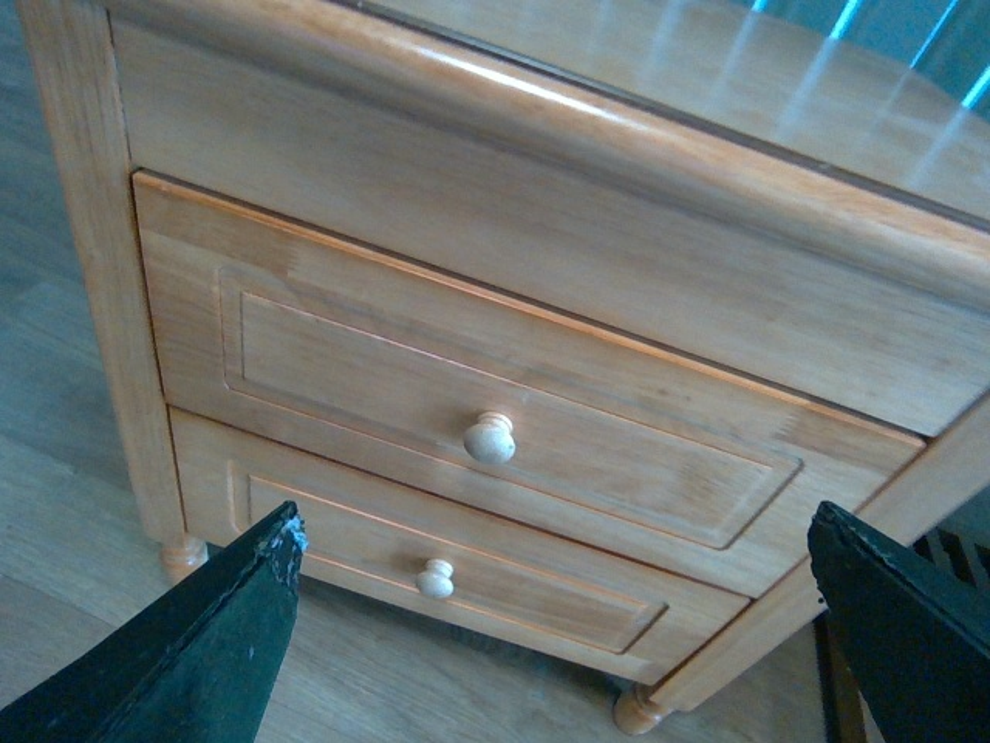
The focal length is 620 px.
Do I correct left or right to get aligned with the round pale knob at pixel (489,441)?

left

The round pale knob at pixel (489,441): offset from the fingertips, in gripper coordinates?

11 mm to the left; 104 mm down; 164 mm forward

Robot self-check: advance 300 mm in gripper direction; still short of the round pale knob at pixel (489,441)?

No

